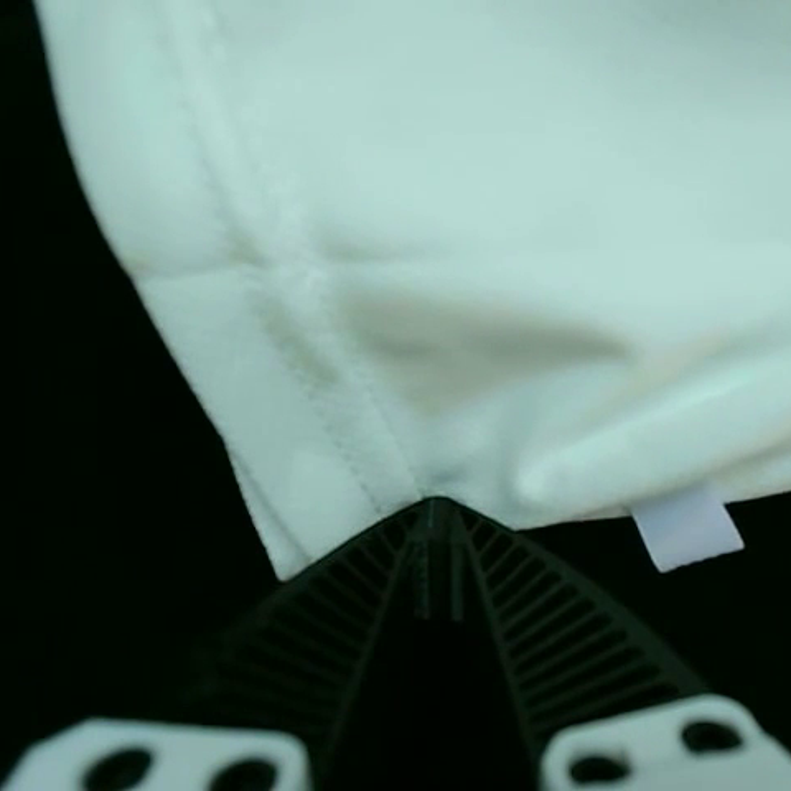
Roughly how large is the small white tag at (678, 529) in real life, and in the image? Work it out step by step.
Real size: about 1.7 cm
Edges: (645, 540), (728, 515)
Size in pixels = sqrt((728 - 645)^2 + (540 - 515)^2) = 87 px
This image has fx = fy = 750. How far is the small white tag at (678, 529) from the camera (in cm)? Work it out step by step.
Distance from the camera = focal length * real size / size in pixels = 750 * 1.7 / 87 = 14.7 cm
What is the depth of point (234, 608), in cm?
14.1
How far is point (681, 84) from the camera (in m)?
0.14
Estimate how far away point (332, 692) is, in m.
0.09
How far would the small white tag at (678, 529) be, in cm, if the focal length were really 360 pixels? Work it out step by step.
Distance from the camera = focal length * real size / size in pixels = 360 * 1.7 / 87 = 7.0 cm
